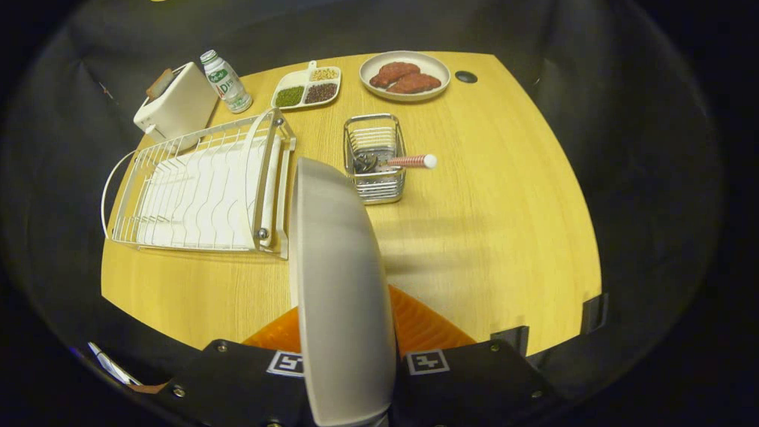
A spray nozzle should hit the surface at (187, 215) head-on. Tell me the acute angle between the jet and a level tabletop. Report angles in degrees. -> approximately 86°
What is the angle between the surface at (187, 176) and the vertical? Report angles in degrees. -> approximately 85°
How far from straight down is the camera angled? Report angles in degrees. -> approximately 22°
